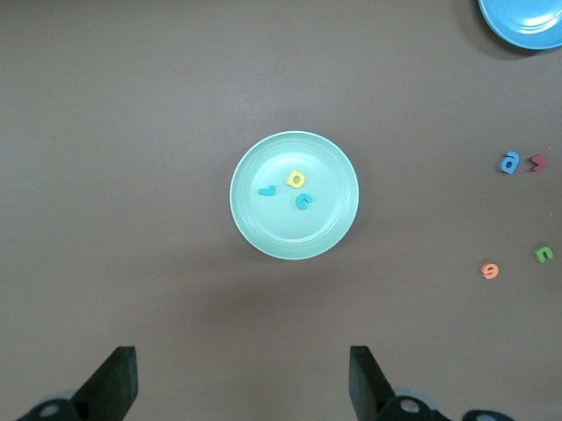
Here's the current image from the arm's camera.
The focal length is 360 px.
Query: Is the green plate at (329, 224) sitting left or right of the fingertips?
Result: right
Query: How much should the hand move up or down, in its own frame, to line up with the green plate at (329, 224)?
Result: up by 1.6 centimeters
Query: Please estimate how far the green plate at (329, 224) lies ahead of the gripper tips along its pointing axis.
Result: 41.3 centimeters
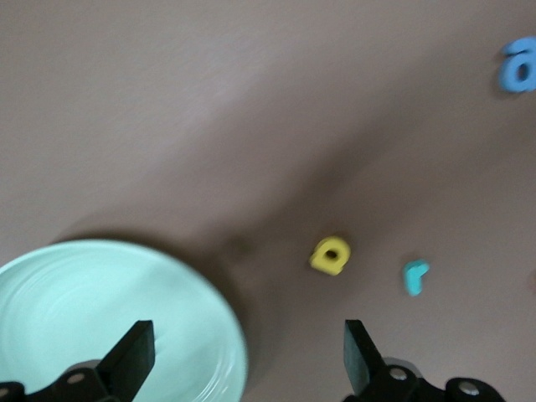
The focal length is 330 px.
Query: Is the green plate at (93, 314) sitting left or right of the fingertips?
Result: left
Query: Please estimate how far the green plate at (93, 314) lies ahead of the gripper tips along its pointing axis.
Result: 7.1 centimeters
